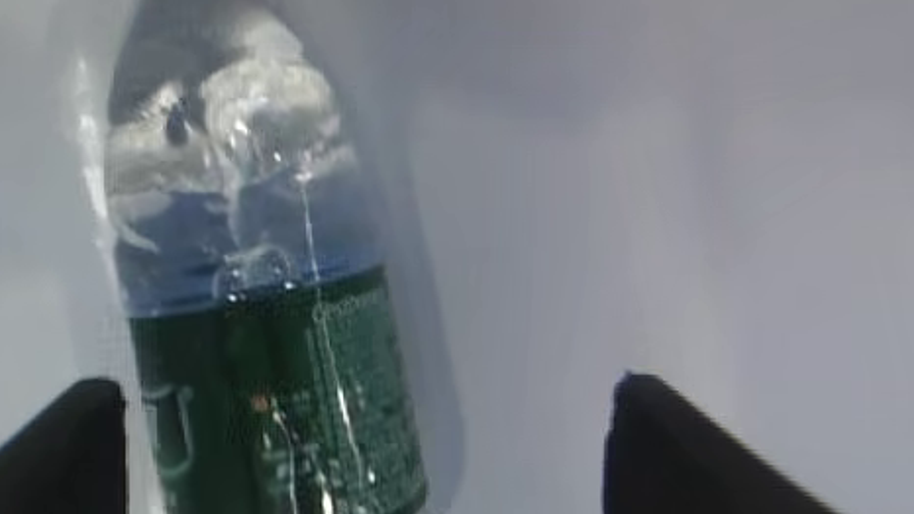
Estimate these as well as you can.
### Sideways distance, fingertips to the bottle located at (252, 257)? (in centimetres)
Measured left/right from the fingertips, the bottle located at (252, 257) sits 2.4 centimetres left.

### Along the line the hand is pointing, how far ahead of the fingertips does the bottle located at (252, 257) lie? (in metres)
To be level with the bottle located at (252, 257), the gripper must still advance 0.086 metres.

